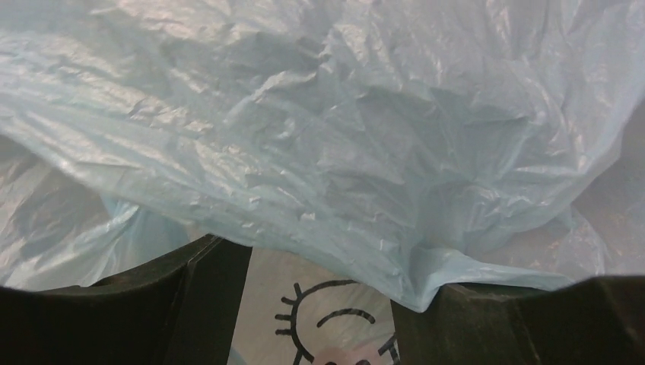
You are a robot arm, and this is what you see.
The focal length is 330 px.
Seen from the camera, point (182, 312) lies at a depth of 80mm.
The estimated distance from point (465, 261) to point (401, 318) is 35mm.
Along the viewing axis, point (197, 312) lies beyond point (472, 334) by 32mm.
